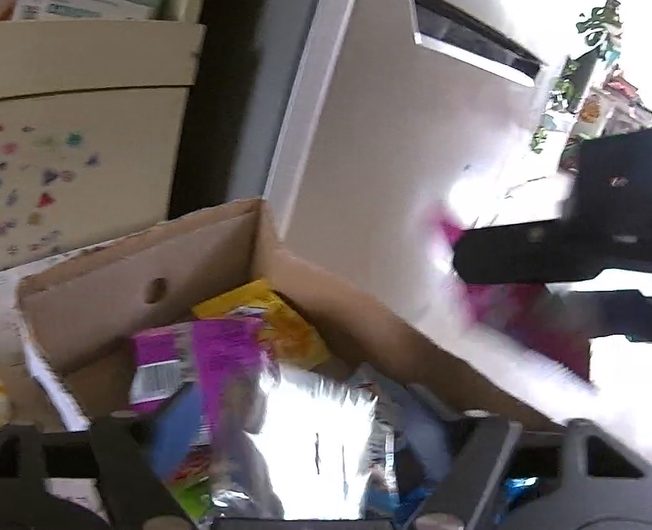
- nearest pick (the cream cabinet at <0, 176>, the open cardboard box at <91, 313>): the open cardboard box
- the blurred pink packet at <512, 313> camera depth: 13.4 centimeters
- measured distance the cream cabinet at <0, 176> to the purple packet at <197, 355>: 22.4 centimeters
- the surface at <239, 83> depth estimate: 45.4 centimeters
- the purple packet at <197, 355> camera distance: 23.2 centimeters
